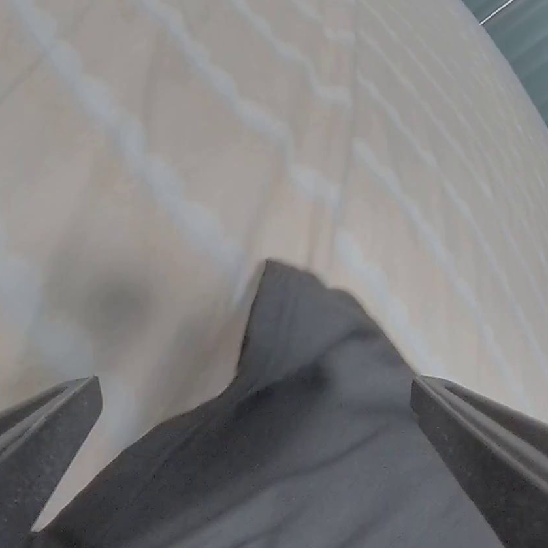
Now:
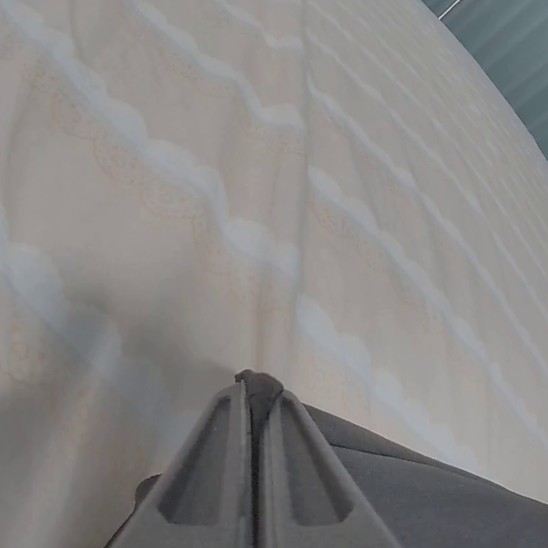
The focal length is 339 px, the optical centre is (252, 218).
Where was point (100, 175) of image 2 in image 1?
[209, 117]
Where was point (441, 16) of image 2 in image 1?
[483, 20]
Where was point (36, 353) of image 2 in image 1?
[165, 227]
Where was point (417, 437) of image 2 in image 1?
[418, 356]
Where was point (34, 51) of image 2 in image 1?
[155, 20]
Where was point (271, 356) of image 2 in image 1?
[318, 260]
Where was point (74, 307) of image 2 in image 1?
[192, 201]
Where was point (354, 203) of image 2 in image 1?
[385, 169]
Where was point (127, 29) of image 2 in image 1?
[221, 12]
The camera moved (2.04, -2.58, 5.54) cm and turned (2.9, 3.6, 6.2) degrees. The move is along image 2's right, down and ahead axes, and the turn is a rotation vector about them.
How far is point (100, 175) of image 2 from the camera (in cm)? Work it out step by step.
In image 1: (209, 117)
Lens distortion: too large to triangulate
Depth ~ 13.1 cm
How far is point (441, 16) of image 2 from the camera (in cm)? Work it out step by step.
In image 1: (483, 20)
Lens distortion: too large to triangulate
Depth ~ 109.6 cm
